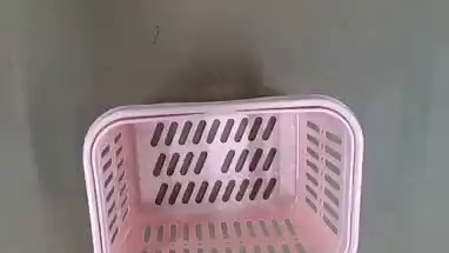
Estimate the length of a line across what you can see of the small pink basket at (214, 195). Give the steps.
Actual span ≈ 27.3 cm
Edge pixels: (89, 202), (360, 188)
Apparent span = √((360 - 89)² + (202 - 188)²) = 271 px
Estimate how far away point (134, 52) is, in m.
0.57
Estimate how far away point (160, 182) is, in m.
0.61
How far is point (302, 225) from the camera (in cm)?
56.6
